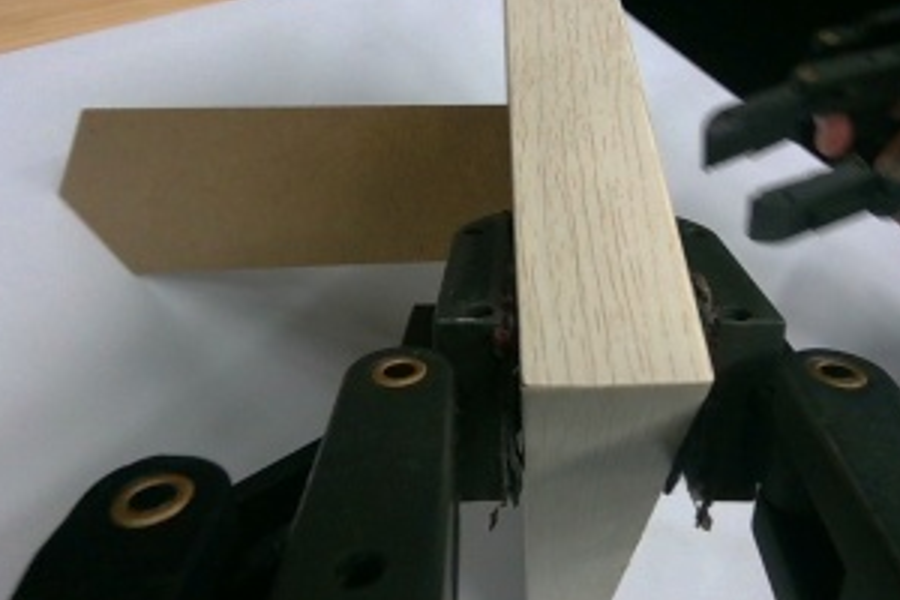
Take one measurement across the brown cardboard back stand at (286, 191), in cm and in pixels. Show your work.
Physical size ≈ 5.8 cm
Edges: (285, 110), (287, 265)
Apparent size = sqrt((287 - 285)^2 + (265 - 110)^2) = 155 px
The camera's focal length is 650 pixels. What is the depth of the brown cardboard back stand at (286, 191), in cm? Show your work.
Distance from the camera = focal length * physical size / apparent size = 650 * 5.8 / 155 = 24.3 cm
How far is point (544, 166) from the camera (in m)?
0.086
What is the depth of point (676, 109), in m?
0.488
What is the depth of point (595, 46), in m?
0.105
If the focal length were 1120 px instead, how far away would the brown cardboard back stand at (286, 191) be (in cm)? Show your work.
Distance from the camera = focal length * physical size / apparent size = 1120 * 5.8 / 155 = 41.9 cm
